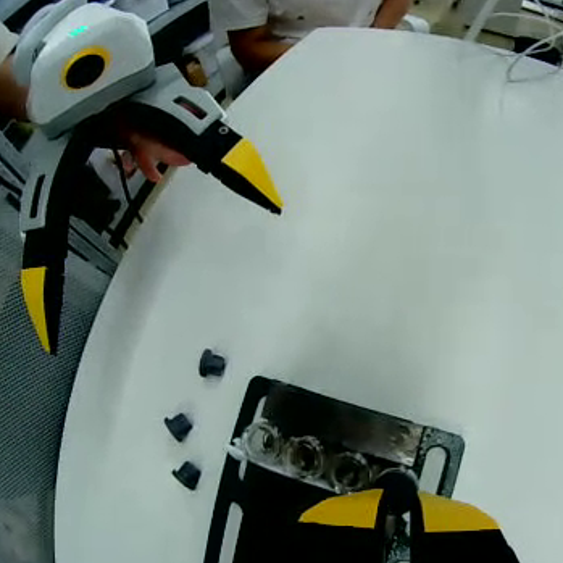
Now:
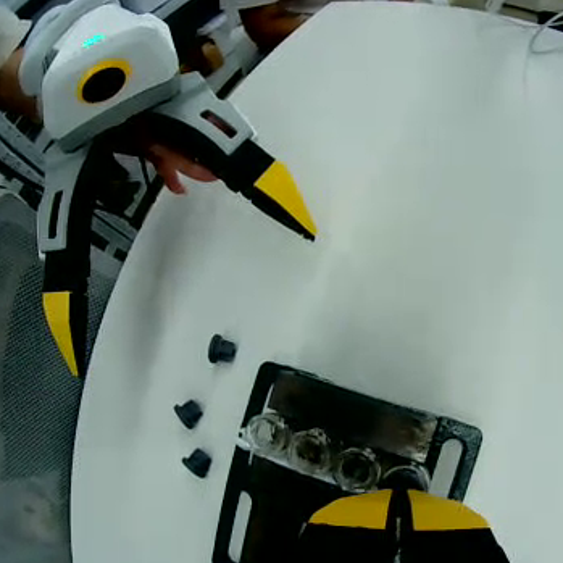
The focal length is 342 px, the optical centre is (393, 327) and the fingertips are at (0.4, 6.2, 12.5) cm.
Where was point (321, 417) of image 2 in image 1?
[313, 425]
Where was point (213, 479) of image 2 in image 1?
[203, 491]
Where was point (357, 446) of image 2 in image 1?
[349, 451]
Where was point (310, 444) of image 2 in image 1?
[304, 450]
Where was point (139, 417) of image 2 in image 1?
[128, 430]
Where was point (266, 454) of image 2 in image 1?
[261, 461]
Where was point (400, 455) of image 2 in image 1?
[390, 460]
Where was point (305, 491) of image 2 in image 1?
[303, 494]
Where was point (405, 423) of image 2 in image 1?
[394, 429]
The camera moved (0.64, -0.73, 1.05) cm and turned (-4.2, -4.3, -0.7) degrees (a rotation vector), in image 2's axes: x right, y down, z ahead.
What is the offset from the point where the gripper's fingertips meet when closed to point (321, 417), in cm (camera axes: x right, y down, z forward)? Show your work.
Same point in image 1: (313, 425)
Lens distortion: small
Without the rotation = (313, 425) rotated by (4.2, 4.3, 0.7) degrees = (340, 396)
Shift in y = 396 - 417 = -21 px
Pixels from centre = 396 - 327 = 69 px
Depth = (focal length * move down - pixels from centre * move ahead) / shift = (342 * (-0.73) - 69 * 1.05) / (-21) = (-249.66 - 72.45) / (-21) = -322.11 / (-21) = 15.3 cm
Right of the camera ~ -3.3 cm
Down from the camera ~ 4.2 cm
Offset = (right, down, depth) - fingertips = (-3.3, 4.2, 15.3) - (0.4, 6.2, 12.5) = (-3.7, -2.0, 2.8) cm
Between the fingers? no
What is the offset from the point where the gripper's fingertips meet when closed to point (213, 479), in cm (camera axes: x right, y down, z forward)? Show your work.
Same point in image 1: (203, 491)
Lens distortion: too large to triangulate
Depth ~ 18.4 cm
Right of the camera ~ -11.6 cm
Down from the camera ~ 9.9 cm
Offset = (right, down, depth) - fingertips = (-11.6, 9.9, 18.4) - (0.4, 6.2, 12.5) = (-12.0, 3.7, 5.9) cm
Between the fingers? no
